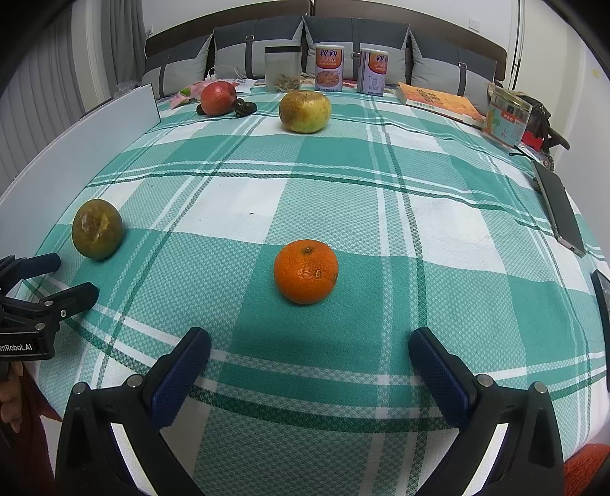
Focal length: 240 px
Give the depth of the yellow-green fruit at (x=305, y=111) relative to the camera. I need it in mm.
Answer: 225 millimeters.
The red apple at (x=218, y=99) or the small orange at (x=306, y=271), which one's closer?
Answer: The small orange.
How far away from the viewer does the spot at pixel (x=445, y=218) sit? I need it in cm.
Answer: 16.3 centimeters.
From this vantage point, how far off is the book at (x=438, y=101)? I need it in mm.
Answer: 384 millimeters.
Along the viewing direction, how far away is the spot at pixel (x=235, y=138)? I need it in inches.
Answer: 9.9 inches.
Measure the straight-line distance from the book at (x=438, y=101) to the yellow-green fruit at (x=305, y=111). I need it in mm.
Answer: 397 millimeters.
